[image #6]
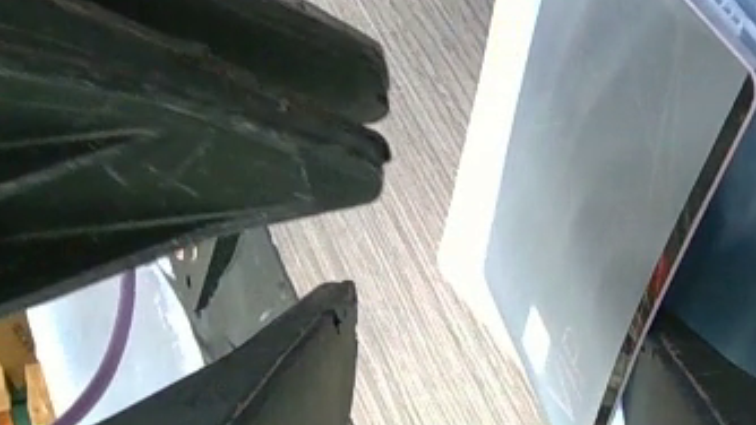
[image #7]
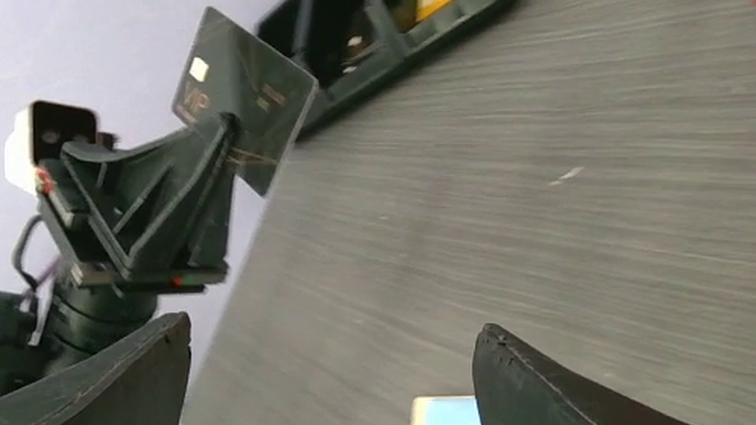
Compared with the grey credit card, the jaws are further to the right in the image.
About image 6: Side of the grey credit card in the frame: right.
